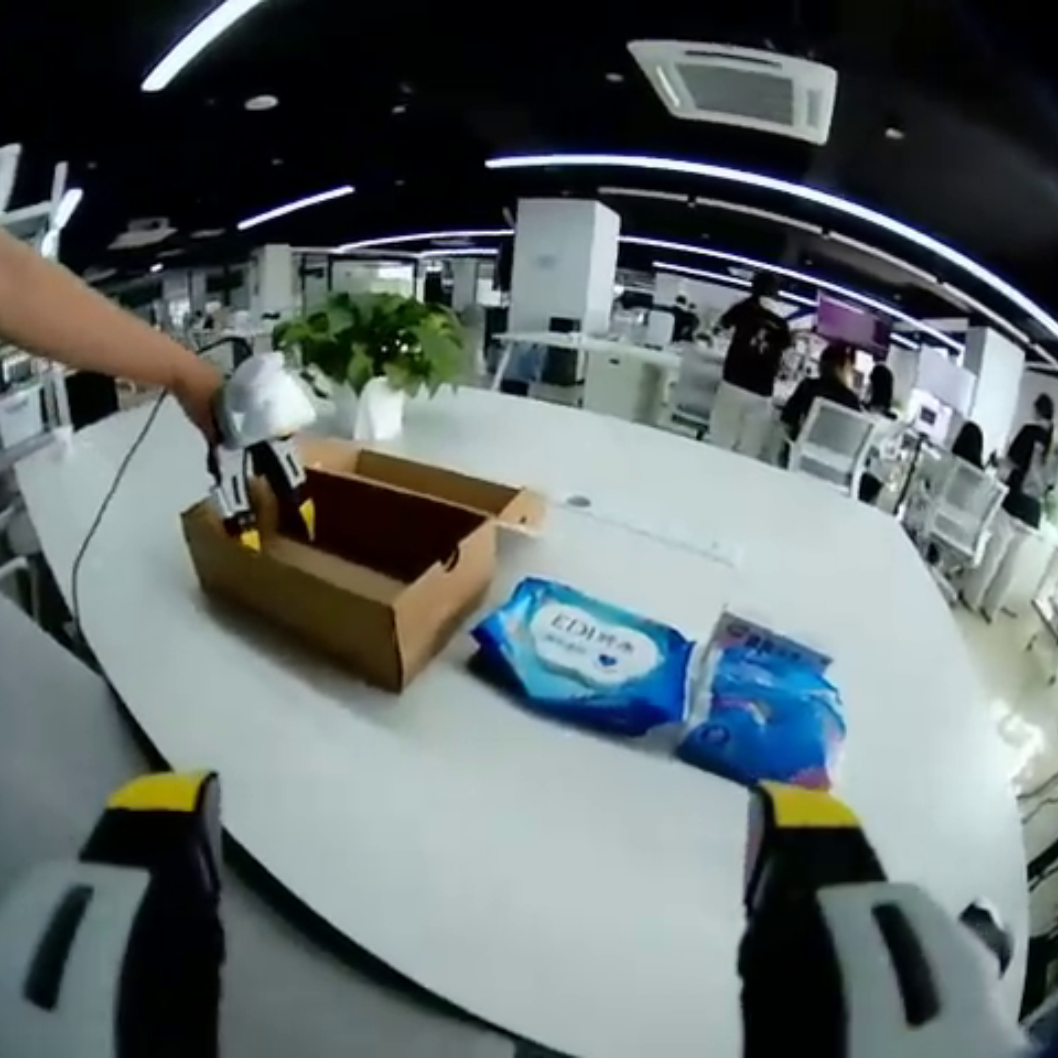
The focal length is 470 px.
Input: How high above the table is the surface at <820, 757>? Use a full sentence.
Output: Relative to the table, the height of the surface at <820, 757> is 0.040 m.
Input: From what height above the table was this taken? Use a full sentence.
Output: The camera is 0.281 m above the table.
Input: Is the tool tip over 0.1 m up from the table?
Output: yes
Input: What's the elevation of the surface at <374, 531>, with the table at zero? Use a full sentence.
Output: The surface at <374, 531> is 0.039 m above the table.
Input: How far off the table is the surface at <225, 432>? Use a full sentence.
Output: The surface at <225, 432> is 0.177 m above the table.
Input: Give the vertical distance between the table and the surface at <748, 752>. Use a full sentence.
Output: Relative to the table, the height of the surface at <748, 752> is 0.026 m.
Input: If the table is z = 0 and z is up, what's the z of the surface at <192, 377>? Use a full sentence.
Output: Relative to the table, the height of the surface at <192, 377> is 0.226 m.
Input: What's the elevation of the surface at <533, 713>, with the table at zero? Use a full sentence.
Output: Relative to the table, the height of the surface at <533, 713> is 0.000 m.
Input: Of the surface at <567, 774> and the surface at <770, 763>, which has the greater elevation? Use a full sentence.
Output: Of the surface at <567, 774> and the surface at <770, 763>, the surface at <770, 763> is higher.
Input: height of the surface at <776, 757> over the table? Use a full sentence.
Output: Relative to the table, the height of the surface at <776, 757> is 0.030 m.
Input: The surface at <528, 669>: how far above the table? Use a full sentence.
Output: Measured up from the table, the surface at <528, 669> is at 0.025 m.
